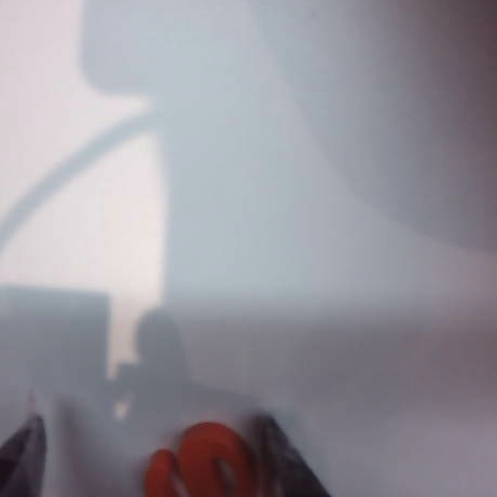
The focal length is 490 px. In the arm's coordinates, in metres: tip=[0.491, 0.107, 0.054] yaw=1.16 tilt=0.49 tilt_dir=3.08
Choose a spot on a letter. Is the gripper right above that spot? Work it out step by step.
Letter: at (196, 466)
Going straight down, the gripper lands at: (165, 403)
Offset right in the image ~ 0.008 m
Offset up in the image ~ -0.011 m
Image right, in the arm's axes = (cos(yaw), sin(yaw)) = (cos(1.16), sin(1.16)) = (0.399, 0.917)
Image up, in the arm's axes = (-sin(yaw), cos(yaw)) = (-0.917, 0.399)
Move = offset right * image right + offset up * image up = 0.008 * (0.399, 0.917) + (-0.011) * (-0.917, 0.399) = (0.013, 0.003) m
New position = tip + move = (0.491, 0.107) + (0.013, 0.003) = (0.504, 0.110) m
Distance to move = sqrt(0.013**2 + 0.003**2) = 0.013 m
Lined up (within 0.02 m)? 0.013 < 0.02, so yes
